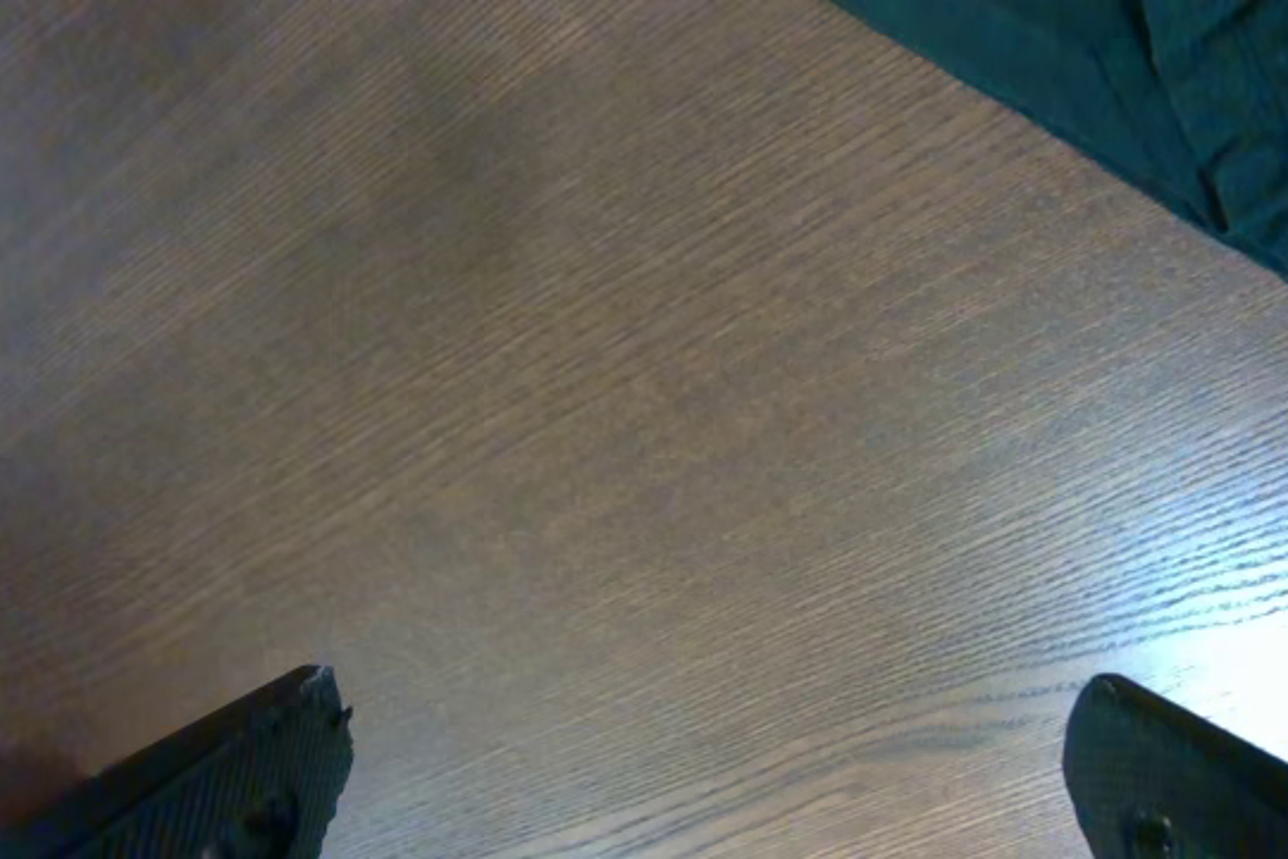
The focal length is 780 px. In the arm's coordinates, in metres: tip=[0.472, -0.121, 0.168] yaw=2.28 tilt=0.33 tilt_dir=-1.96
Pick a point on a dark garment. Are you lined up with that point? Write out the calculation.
Dark garment: pixel (1277, 110)
Where the gripper would land: (788, 460)
Offset right in the picture ≈ 0.141 m
Offset up in the picture ≈ 0.109 m
Picture right, in the arm's axes = (cos(yaw), sin(yaw)) = (cos(2.28), sin(2.28)) = (-0.651, 0.759)
Picture up, in the arm's axes = (-sin(yaw), cos(yaw)) = (-0.759, -0.651)
Move = offset right * picture right + offset up * picture up = 0.141 * (-0.651, 0.759) + 0.109 * (-0.759, -0.651) = (-0.175, 0.036) m
Goal = tip + move = (0.472, -0.121) + (-0.175, 0.036) = (0.297, -0.085) m
Distance to move = sqrt((-0.175)^2 + 0.036^2) = 0.179 m
Lined up (within 0.02 m)? 0.179 >= 0.02, so no
